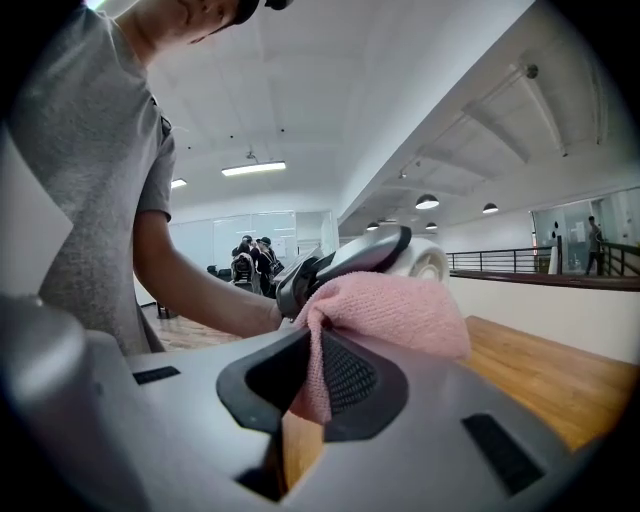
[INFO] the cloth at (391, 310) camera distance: 8.8cm
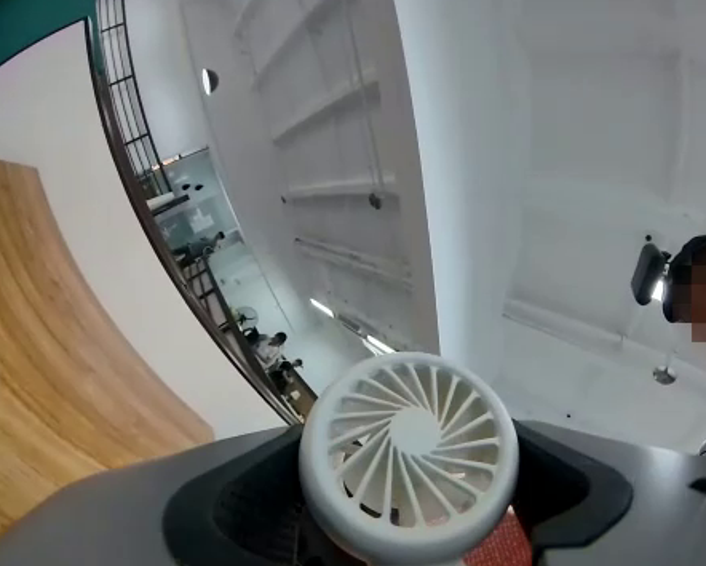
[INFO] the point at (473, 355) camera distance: 237.2cm
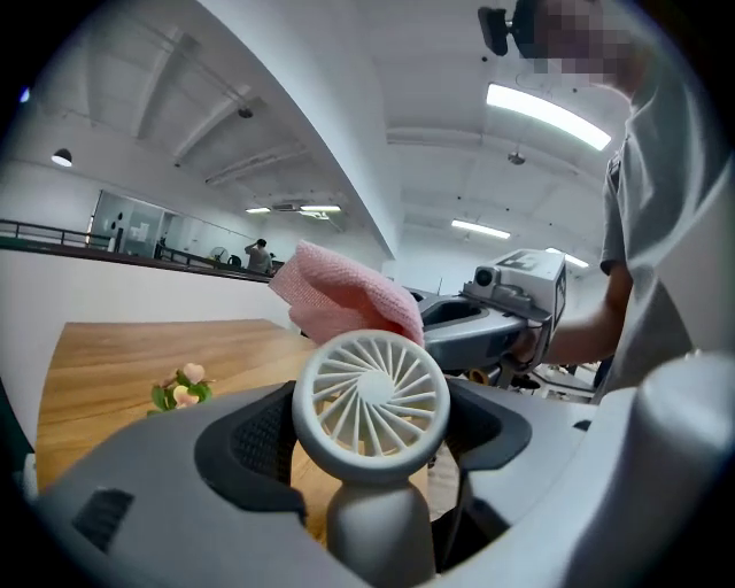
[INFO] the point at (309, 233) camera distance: 525.3cm
